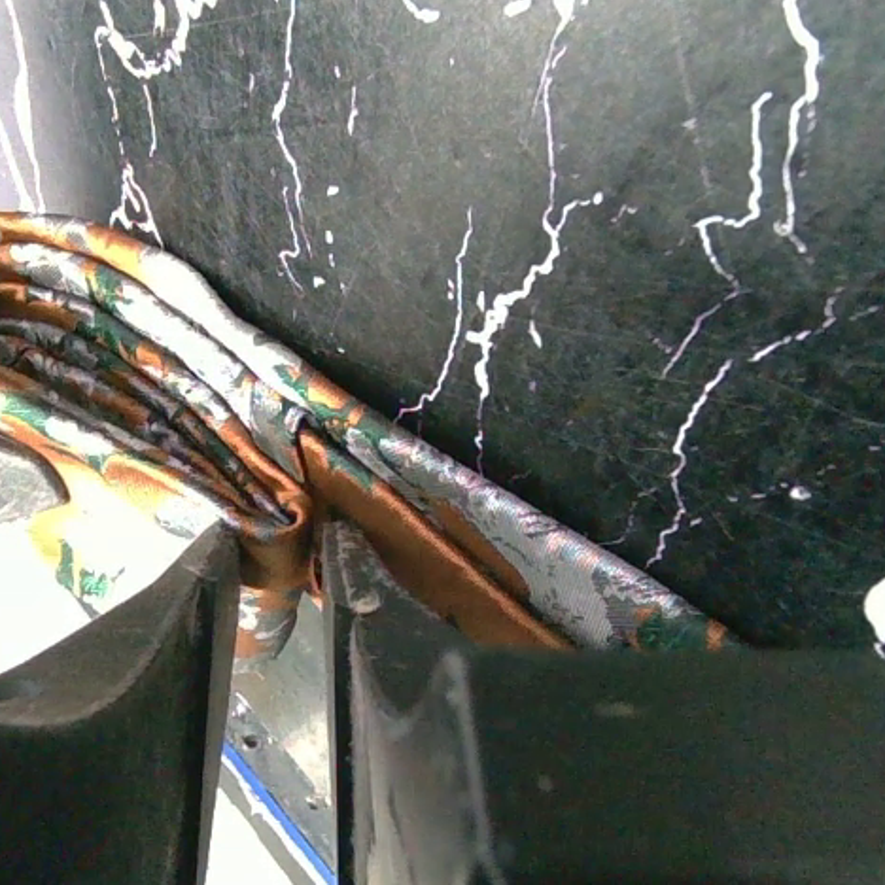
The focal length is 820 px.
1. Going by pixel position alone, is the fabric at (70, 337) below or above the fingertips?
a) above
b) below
a)
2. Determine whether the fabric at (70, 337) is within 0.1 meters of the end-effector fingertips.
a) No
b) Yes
b)
